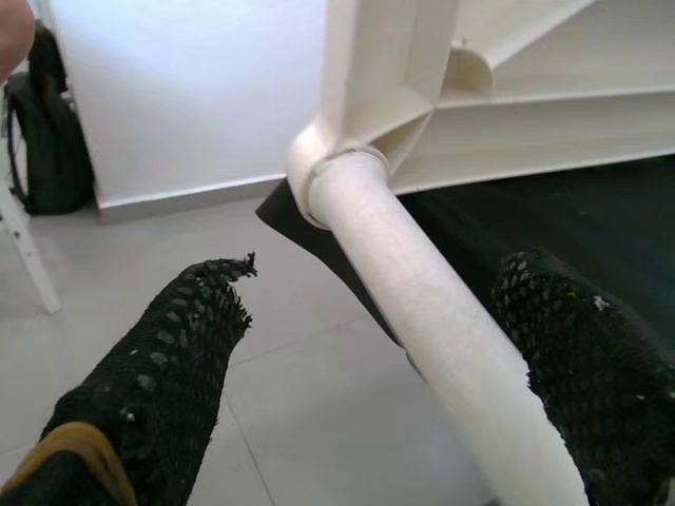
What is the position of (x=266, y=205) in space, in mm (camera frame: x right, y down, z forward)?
(-65, -39, 386)

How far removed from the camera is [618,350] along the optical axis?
0.214 ft

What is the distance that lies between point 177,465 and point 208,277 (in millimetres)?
34

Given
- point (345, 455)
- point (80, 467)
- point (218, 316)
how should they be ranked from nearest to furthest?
1. point (80, 467)
2. point (218, 316)
3. point (345, 455)

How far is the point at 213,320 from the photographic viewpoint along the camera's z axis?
3.14 inches

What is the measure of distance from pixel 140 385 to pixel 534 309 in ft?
0.233

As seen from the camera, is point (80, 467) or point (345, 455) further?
point (345, 455)

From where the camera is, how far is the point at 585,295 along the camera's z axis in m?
0.075

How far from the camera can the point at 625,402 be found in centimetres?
6.2

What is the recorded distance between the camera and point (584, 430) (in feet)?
0.226

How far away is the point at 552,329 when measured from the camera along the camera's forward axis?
7.8 cm

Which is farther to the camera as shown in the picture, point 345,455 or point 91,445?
point 345,455

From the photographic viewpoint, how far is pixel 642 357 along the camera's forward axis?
6.2 cm

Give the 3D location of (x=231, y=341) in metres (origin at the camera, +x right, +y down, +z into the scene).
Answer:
(-0.022, 0.019, 0.088)

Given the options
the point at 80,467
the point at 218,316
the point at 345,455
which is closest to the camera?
the point at 80,467

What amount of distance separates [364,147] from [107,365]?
16.2 cm

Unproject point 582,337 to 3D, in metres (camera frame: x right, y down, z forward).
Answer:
(0.041, 0.015, 0.072)

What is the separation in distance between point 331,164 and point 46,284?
0.979 metres

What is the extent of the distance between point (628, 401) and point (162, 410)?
0.067 m

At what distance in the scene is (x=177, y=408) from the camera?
0.213 ft

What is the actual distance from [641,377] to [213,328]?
0.225ft

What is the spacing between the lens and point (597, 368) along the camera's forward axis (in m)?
0.068
